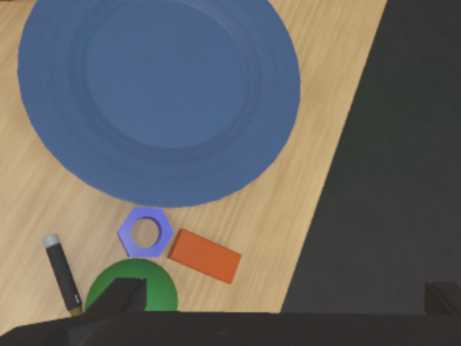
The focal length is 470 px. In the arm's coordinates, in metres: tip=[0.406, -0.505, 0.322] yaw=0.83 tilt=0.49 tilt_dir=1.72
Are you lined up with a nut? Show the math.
Nut: pixel (159, 223)
Where the gripper would land: (169, 274)
Error right in the picture ≈ -0.008 m
Error up in the picture ≈ 0.038 m
Picture right, in the arm's axes = (cos(yaw), sin(yaw)) = (cos(0.83), sin(0.83)) = (0.675, 0.738)
Picture up, in the arm's axes = (-sin(yaw), cos(yaw)) = (-0.738, 0.675)
Move = error right × picture right + error up × picture up = -0.008 × (0.675, 0.738) + 0.038 × (-0.738, 0.675) = (-0.033, 0.020) m
Goal = tip + move = (0.406, -0.505) + (-0.033, 0.020) = (0.373, -0.485) m
Length of the move = √((-0.033)² + 0.020²) = 0.039 m
Lined up (within 0.02 m)? 0.039 ≥ 0.02, so no
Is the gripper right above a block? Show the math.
Block: pixel (204, 256)
Where the gripper would land: (169, 274)
Error right in the picture ≈ 0.032 m
Error up in the picture ≈ 0.013 m
Picture right, in the arm's axes = (cos(yaw), sin(yaw)) = (cos(0.83), sin(0.83)) = (0.675, 0.738)
Picture up, in the arm's axes = (-sin(yaw), cos(yaw)) = (-0.738, 0.675)
Move = error right × picture right + error up × picture up = 0.032 × (0.675, 0.738) + 0.013 × (-0.738, 0.675) = (0.012, 0.032) m
Goal = tip + move = (0.406, -0.505) + (0.012, 0.032) = (0.418, -0.473) m
Length of the move = √(0.012² + 0.032²) = 0.034 m
Lined up (within 0.02 m)? 0.034 ≥ 0.02, so no
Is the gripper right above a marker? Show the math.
Marker: pixel (63, 274)
Where the gripper would land: (169, 274)
Error right in the picture ≈ -0.076 m
Error up in the picture ≈ -0.002 m
Picture right, in the arm's axes = (cos(yaw), sin(yaw)) = (cos(0.83), sin(0.83)) = (0.675, 0.738)
Picture up, in the arm's axes = (-sin(yaw), cos(yaw)) = (-0.738, 0.675)
Move = error right × picture right + error up × picture up = -0.076 × (0.675, 0.738) + (-0.002) × (-0.738, 0.675) = (-0.050, -0.057) m
Goal = tip + move = (0.406, -0.505) + (-0.050, -0.057) = (0.356, -0.562) m
Length of the move = √((-0.050)² + (-0.057)²) = 0.076 m
Lined up (within 0.02 m)? 0.076 ≥ 0.02, so no
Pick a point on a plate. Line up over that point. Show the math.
Plate: pixel (158, 76)
Where the gripper would land: (169, 274)
Error right in the picture ≈ -0.016 m
Error up in the picture ≈ 0.172 m
Picture right, in the arm's axes = (cos(yaw), sin(yaw)) = (cos(0.83), sin(0.83)) = (0.675, 0.738)
Picture up, in the arm's axes = (-sin(yaw), cos(yaw)) = (-0.738, 0.675)
Move = error right × picture right + error up × picture up = -0.016 × (0.675, 0.738) + 0.172 × (-0.738, 0.675) = (-0.138, 0.104) m
Goal = tip + move = (0.406, -0.505) + (-0.138, 0.104) = (0.268, -0.401) m
Length of the move = √((-0.138)² + 0.104²) = 0.173 m
Lined up before the move (within 0.02 m)? 0.173 ≥ 0.02, so no
